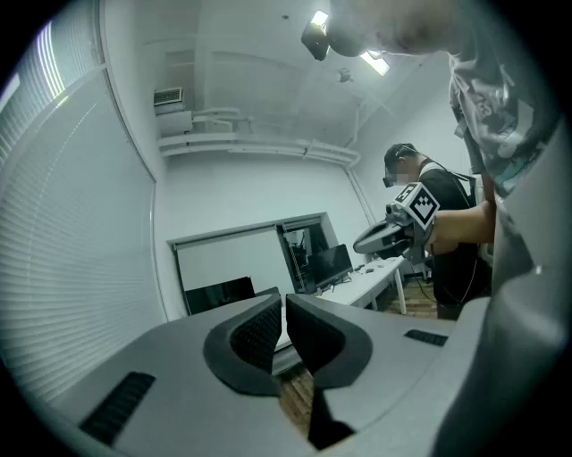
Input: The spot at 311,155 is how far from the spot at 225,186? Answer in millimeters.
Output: Approximately 1551 mm.
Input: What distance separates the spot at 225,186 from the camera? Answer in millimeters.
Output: Estimated at 1627 mm.
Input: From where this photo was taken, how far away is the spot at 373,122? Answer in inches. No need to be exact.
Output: 85 in from the camera.
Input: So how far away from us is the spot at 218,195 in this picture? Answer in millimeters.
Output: Depth: 1554 mm.
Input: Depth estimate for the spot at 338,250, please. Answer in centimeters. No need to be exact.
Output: Roughly 159 cm from the viewpoint.
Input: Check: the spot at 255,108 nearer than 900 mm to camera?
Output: No.
